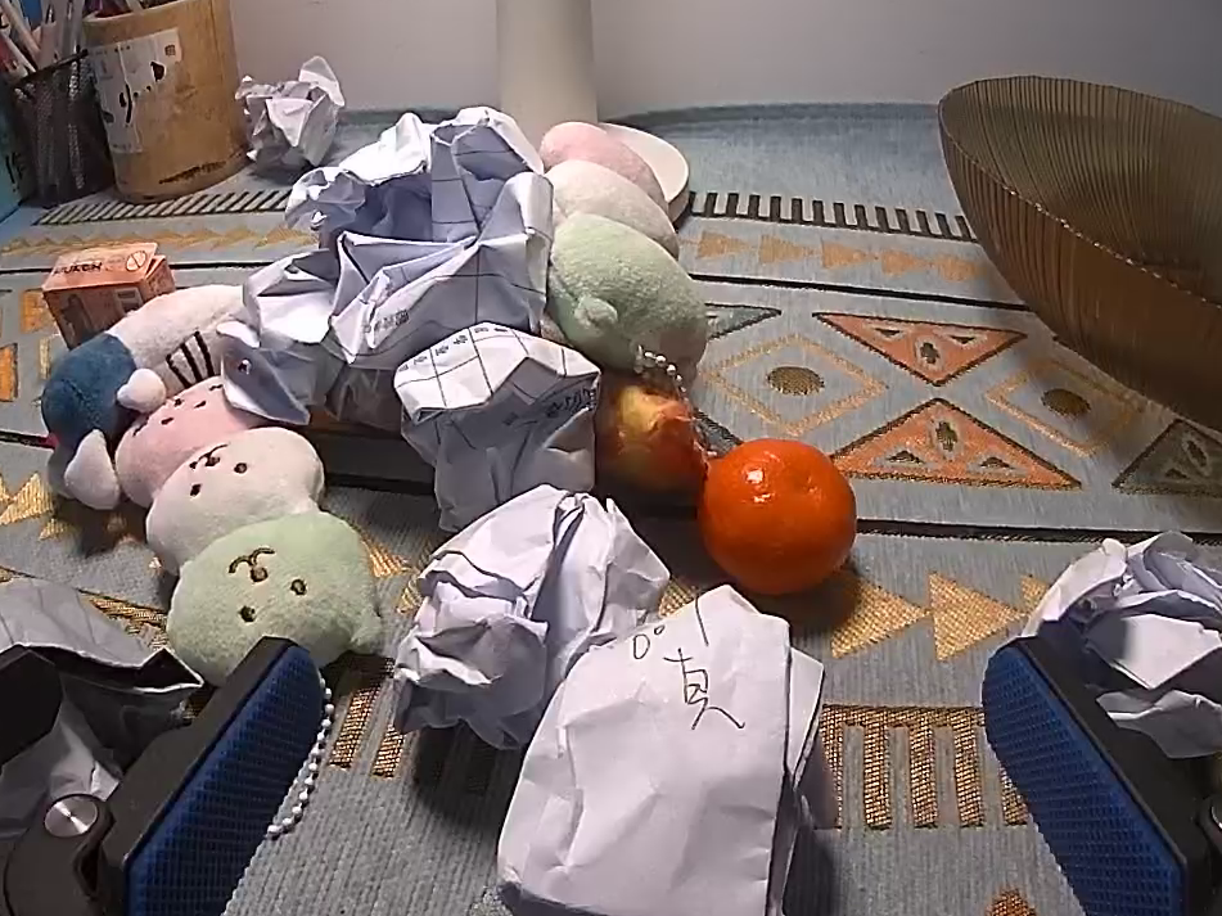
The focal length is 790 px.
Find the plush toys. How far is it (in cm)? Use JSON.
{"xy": [244, 508], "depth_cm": 17.7}
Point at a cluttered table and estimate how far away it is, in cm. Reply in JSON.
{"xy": [1086, 406], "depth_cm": 25.5}
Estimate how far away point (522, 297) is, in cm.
18.6
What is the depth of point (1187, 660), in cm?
12.5
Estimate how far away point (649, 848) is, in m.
0.099
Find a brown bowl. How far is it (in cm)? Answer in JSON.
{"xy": [1204, 276], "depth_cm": 33.0}
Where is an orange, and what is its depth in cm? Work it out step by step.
Position in the image: (779, 517)
Endpoints: (697, 517), (856, 517)
Span in pixels = 856 - 697 = 159 px
Physical span ≈ 3.8 cm
Depth = focal length · physical span / span in pixels = 790 · 3.8 / 159 = 18.9 cm
